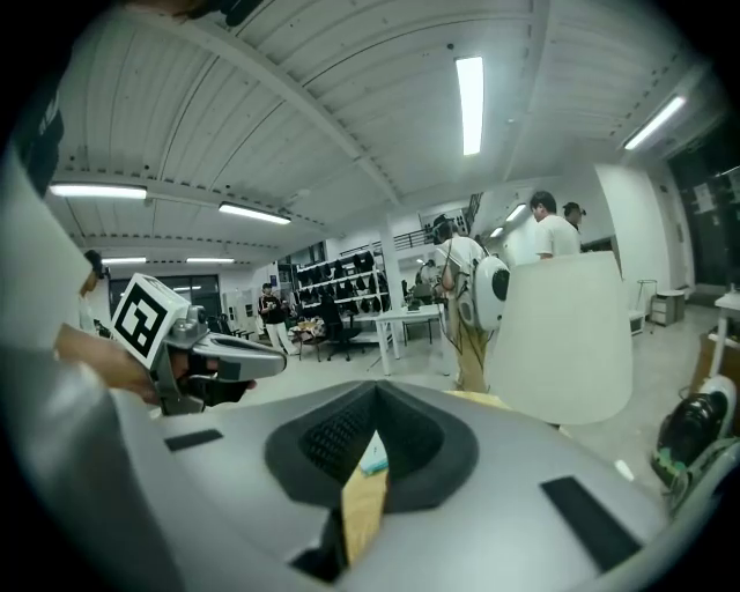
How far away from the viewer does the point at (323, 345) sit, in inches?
153.5in
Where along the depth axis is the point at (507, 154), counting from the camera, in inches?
72.9in
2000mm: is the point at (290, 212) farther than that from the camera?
yes
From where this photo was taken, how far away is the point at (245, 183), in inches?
76.4in
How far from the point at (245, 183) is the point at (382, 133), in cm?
201.1cm
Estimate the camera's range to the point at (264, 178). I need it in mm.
1990mm
